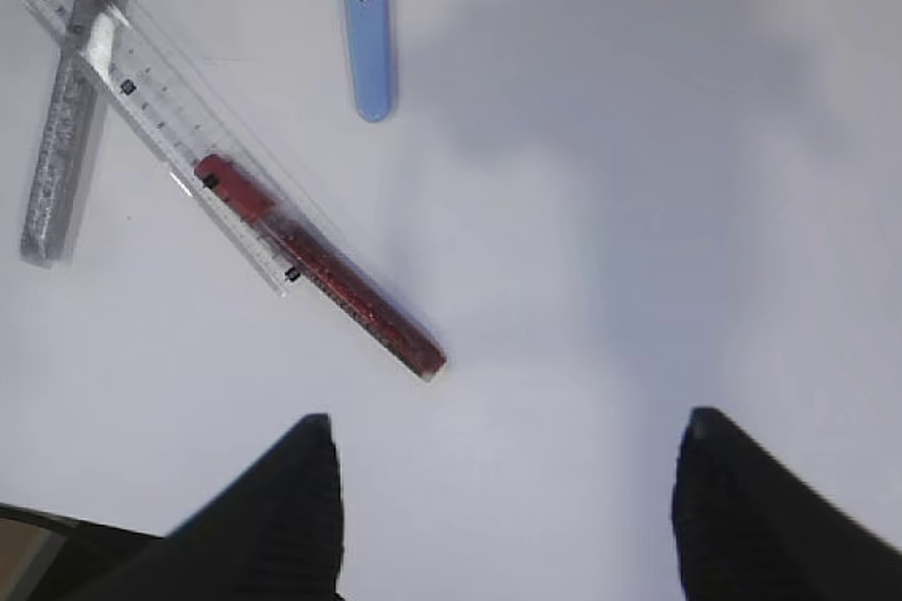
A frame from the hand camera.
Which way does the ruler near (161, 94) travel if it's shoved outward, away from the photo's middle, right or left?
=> left
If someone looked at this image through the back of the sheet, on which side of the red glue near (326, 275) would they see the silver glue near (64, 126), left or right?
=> right
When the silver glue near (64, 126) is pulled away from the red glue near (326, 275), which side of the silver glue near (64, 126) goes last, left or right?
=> right
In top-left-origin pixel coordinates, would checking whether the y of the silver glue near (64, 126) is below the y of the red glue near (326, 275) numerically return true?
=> yes
